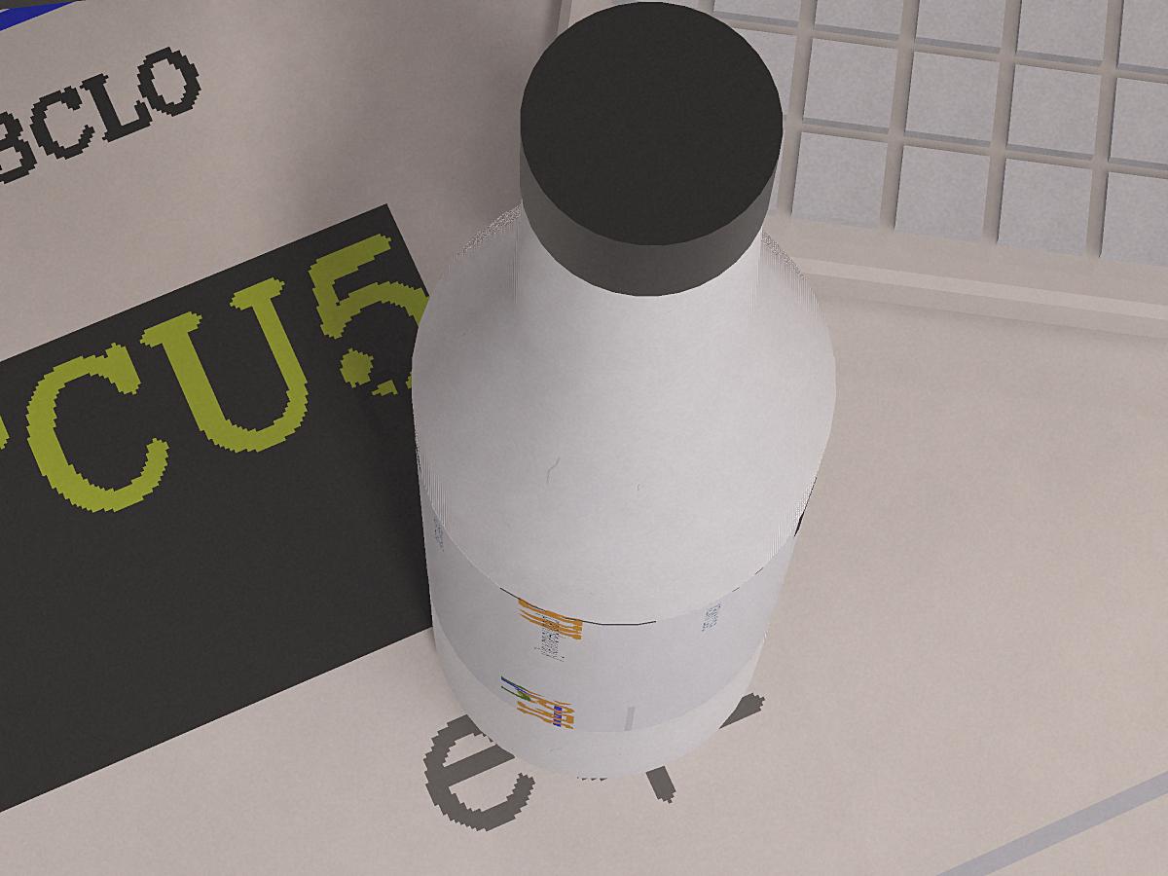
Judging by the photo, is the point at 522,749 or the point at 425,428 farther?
the point at 522,749

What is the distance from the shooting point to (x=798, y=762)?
58.6 cm

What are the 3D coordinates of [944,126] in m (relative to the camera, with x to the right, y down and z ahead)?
(0.067, -0.058, 0.605)

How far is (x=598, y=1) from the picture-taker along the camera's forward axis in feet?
2.013

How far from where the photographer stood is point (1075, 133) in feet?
1.984

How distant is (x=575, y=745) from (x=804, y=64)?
0.458 feet

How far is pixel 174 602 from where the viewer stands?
592 mm

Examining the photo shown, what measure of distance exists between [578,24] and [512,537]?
9.7 centimetres

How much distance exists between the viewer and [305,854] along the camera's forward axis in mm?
579

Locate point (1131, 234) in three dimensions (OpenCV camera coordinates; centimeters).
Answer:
(10.0, -3.7, 59.9)

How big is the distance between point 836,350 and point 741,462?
0.569ft

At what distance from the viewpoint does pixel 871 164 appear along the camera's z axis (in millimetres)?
602

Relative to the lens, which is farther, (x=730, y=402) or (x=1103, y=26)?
(x=1103, y=26)

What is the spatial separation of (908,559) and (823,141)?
0.078 meters

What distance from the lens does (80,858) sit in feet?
1.896

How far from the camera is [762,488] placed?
447 millimetres

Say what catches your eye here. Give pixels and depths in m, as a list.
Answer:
- bottle (621, 404): 0.420 m

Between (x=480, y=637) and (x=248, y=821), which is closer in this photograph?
(x=480, y=637)
